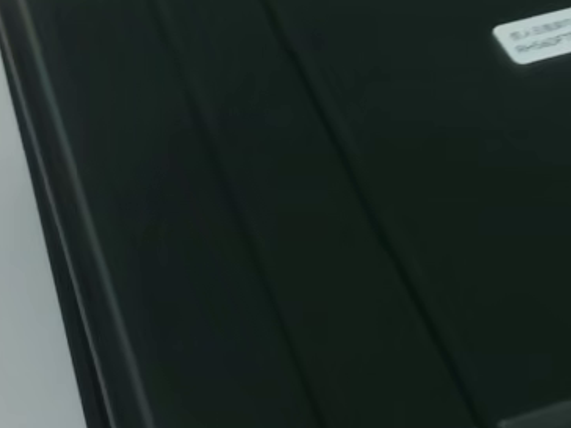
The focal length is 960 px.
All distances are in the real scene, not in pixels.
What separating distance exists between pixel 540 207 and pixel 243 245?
0.226 ft

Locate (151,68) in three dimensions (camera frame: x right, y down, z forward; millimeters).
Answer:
(-34, -37, 247)

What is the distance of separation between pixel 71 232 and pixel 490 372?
0.329ft

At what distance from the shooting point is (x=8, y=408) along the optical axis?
0.954 feet

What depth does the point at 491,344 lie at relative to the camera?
20.2cm

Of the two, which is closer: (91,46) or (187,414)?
(187,414)

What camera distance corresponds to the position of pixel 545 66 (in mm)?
248

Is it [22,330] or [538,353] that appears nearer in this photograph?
[538,353]

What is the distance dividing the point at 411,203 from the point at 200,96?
6.0 centimetres

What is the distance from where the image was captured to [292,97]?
0.241 m

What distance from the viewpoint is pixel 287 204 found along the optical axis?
0.221 metres

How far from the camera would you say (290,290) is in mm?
208

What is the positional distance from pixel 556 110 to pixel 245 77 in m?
0.078

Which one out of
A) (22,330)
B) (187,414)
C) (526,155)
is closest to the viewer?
(187,414)

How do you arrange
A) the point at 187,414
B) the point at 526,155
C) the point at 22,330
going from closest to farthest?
the point at 187,414 → the point at 526,155 → the point at 22,330

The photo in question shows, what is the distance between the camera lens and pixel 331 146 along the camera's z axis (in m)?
0.232

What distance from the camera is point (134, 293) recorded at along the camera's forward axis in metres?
0.207

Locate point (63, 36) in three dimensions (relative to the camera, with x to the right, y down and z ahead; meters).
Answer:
(-0.058, -0.047, 0.254)

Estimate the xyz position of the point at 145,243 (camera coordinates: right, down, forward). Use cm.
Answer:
(-3.2, 0.7, 21.5)

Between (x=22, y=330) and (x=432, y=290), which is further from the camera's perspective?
(x=22, y=330)

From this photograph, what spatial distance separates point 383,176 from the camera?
0.226 metres

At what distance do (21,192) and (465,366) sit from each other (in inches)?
7.13

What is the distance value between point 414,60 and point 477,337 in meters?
0.080
